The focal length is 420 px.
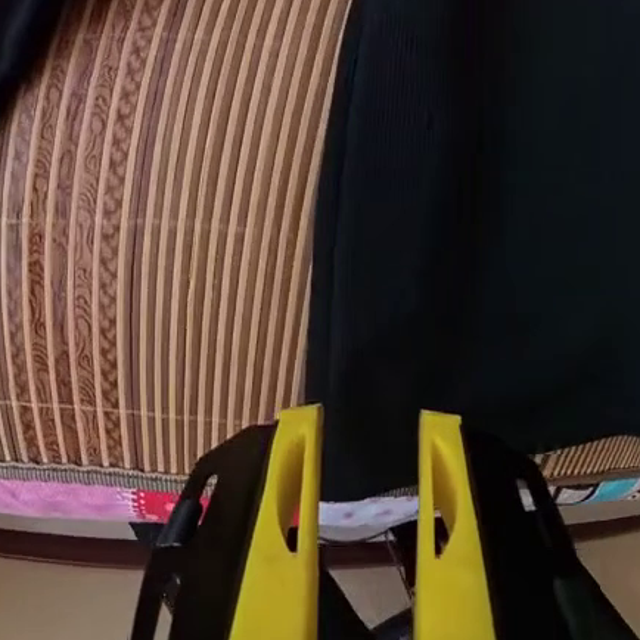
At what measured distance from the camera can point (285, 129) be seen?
19.8 centimetres

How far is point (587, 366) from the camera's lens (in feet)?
0.793

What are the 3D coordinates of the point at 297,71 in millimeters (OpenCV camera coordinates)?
(-14, -123, 191)

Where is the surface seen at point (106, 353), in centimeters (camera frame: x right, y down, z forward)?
(-11.6, 1.3, 21.2)

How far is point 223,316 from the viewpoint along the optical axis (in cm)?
21.6

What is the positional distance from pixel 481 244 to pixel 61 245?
0.710ft

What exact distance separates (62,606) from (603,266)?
132.9cm

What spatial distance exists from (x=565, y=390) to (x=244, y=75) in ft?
0.868

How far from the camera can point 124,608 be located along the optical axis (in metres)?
0.874

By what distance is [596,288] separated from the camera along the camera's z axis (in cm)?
22.8

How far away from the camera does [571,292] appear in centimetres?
22.6

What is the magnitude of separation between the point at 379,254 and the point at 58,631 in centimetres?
121.2

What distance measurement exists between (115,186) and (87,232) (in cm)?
2.6

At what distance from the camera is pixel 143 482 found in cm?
23.3

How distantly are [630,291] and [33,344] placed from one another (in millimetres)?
367

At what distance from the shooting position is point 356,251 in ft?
0.638

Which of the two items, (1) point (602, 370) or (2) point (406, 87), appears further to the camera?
(1) point (602, 370)

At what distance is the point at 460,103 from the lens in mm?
185

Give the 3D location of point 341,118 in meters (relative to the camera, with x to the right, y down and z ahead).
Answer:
(0.008, -0.094, 0.187)
